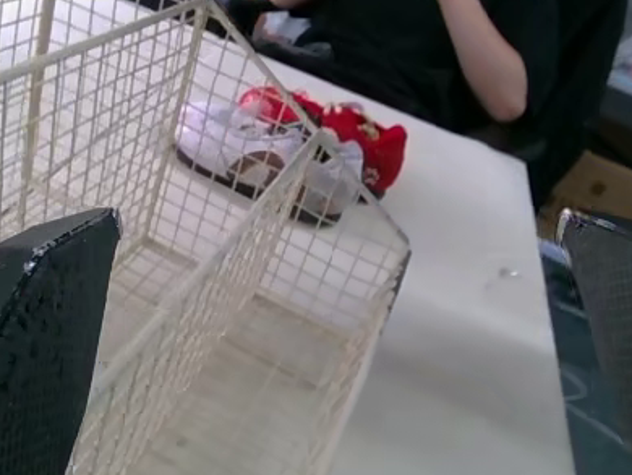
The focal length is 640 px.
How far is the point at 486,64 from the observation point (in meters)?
1.073

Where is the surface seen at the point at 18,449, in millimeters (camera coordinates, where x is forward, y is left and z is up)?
(67, 31, -22)

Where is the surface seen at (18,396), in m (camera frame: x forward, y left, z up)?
(0.067, 0.031, -0.017)

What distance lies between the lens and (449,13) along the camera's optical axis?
105.6 centimetres

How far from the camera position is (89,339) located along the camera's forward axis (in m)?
0.089

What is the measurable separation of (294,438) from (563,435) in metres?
0.184

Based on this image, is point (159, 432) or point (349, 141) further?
point (349, 141)

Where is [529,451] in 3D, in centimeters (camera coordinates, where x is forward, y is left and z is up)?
(40.3, -12.7, -12.8)

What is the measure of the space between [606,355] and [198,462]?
26.5 cm

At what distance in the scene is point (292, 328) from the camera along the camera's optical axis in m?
0.414

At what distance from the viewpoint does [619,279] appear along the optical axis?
88mm

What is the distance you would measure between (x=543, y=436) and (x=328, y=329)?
148 millimetres

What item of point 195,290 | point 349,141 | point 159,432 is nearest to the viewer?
point 195,290

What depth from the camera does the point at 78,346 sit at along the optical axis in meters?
0.084

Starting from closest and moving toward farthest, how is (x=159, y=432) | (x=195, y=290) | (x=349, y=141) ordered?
1. (x=195, y=290)
2. (x=159, y=432)
3. (x=349, y=141)

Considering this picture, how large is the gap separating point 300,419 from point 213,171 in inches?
8.64

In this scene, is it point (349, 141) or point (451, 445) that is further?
point (349, 141)

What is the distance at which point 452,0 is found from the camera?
3.409ft

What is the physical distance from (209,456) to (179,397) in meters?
0.036

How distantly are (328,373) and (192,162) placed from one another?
21.1cm

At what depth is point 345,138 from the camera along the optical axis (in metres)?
0.551

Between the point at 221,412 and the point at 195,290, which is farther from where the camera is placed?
the point at 221,412

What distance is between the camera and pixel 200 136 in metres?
0.498
